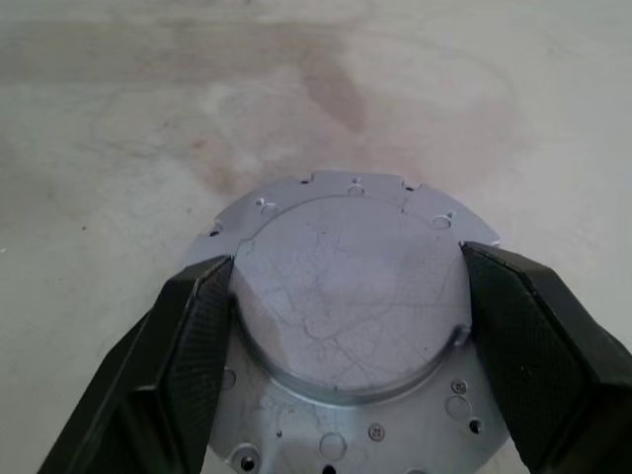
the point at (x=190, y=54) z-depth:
217 mm
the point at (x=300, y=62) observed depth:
218 mm
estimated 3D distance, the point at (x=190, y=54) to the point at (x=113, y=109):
56 mm
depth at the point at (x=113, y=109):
190 mm
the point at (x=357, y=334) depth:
86 mm
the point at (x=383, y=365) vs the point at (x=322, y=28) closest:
The point at (x=383, y=365)
